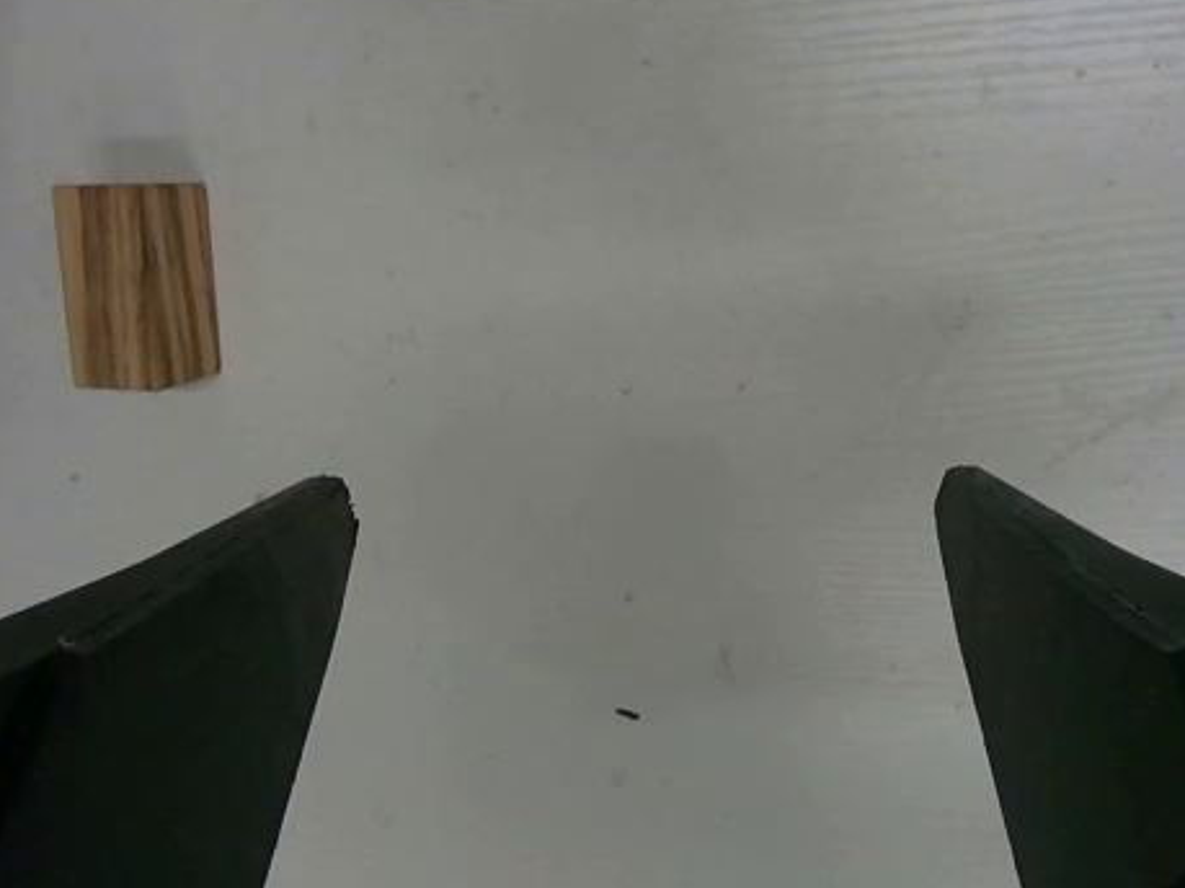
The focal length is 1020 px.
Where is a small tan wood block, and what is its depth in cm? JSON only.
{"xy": [138, 264], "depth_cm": 28.5}
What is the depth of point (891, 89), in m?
0.261
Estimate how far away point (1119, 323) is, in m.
0.260
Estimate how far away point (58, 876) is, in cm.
8.0
